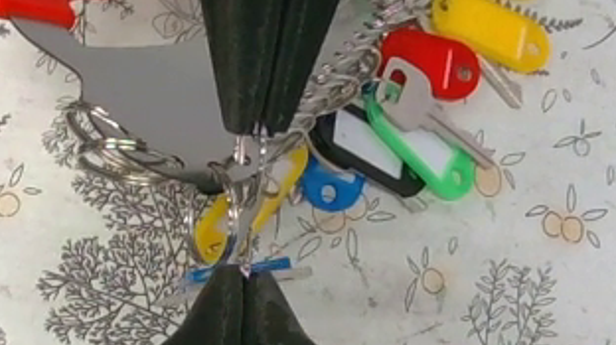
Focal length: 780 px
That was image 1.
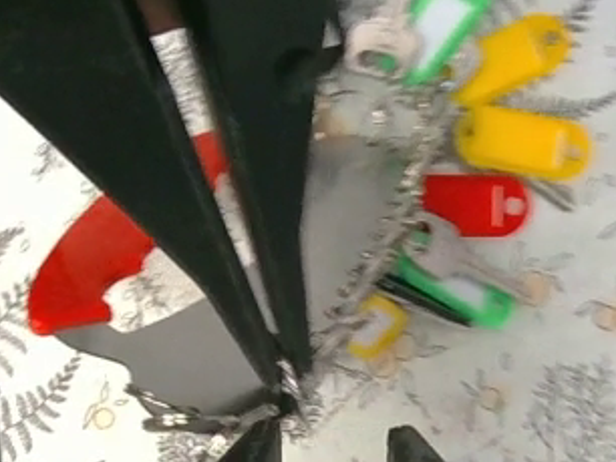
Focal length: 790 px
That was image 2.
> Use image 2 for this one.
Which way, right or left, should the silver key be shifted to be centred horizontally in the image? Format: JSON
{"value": "left"}
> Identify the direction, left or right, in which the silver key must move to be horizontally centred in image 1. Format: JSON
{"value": "left"}
